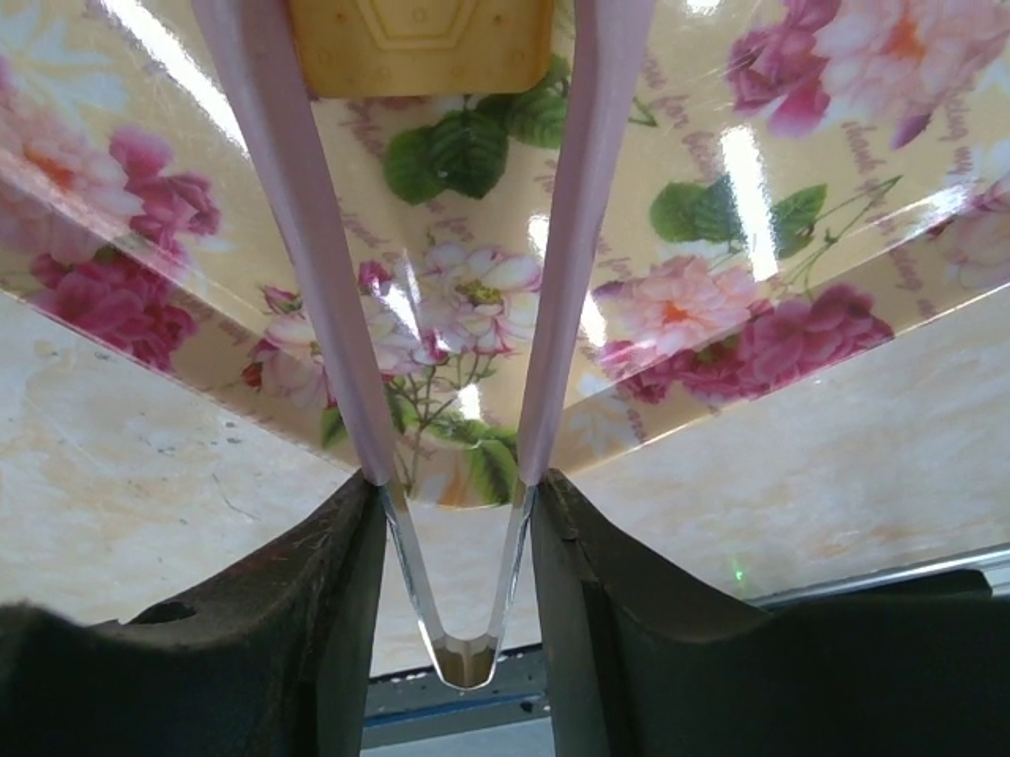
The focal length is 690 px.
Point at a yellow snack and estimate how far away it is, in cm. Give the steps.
Position in the image: (384, 48)
Endpoints: (299, 48), (549, 48)
Size in pixels = 549 - 299 = 250 px
True size ≈ 3.7 cm
Depth = focal length * true size / size in pixels = 690 * 3.7 / 250 = 10.2 cm
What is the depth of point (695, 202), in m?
0.131
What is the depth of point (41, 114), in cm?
11.0
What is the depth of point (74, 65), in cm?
10.4
